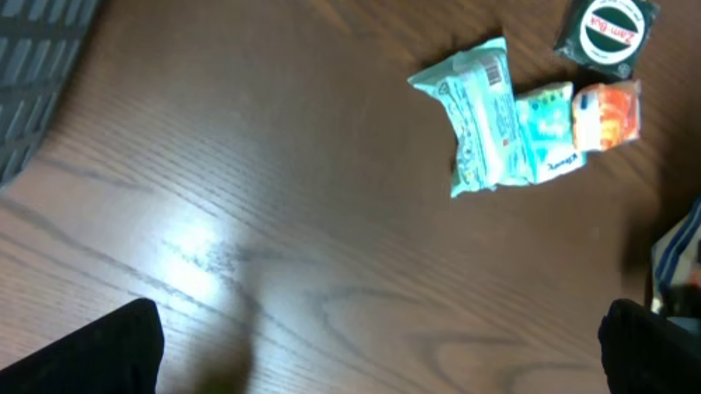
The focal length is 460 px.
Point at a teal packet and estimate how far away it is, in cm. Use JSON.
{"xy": [466, 82], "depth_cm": 34.7}
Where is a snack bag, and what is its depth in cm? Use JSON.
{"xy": [606, 103], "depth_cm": 35.3}
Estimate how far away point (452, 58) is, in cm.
36.2
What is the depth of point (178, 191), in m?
0.360
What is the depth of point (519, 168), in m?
0.375
